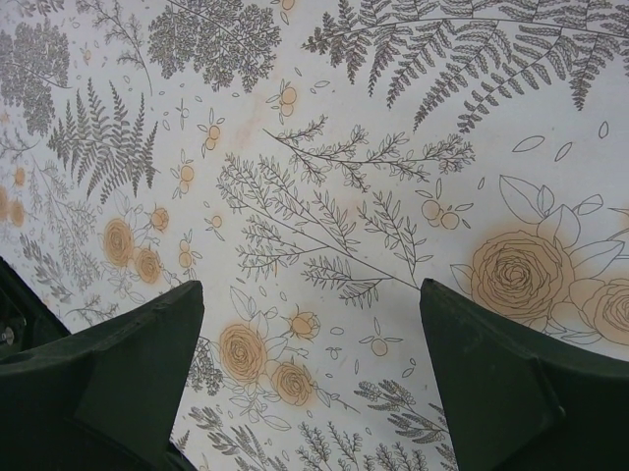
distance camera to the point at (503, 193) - 17.0 centimeters.
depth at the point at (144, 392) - 9.8 centimeters.
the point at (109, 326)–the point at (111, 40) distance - 29.6 centimeters.
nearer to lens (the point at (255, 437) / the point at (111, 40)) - The point at (255, 437).
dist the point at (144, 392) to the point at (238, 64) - 20.6 centimeters.
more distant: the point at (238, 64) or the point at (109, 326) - The point at (238, 64).
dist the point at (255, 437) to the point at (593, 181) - 23.8 centimeters.
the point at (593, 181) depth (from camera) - 15.3 centimeters.
